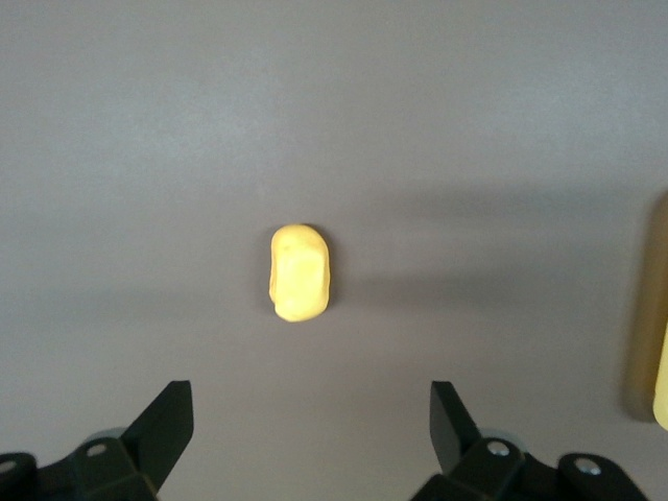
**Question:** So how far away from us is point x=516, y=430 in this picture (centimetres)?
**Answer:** 42 centimetres

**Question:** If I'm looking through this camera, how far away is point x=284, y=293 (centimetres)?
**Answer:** 35 centimetres

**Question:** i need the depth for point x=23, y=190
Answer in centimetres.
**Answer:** 38 centimetres

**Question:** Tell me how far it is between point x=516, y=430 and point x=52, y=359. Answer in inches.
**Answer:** 19 inches

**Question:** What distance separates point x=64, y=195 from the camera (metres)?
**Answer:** 0.38 metres

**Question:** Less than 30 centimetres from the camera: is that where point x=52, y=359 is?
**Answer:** no

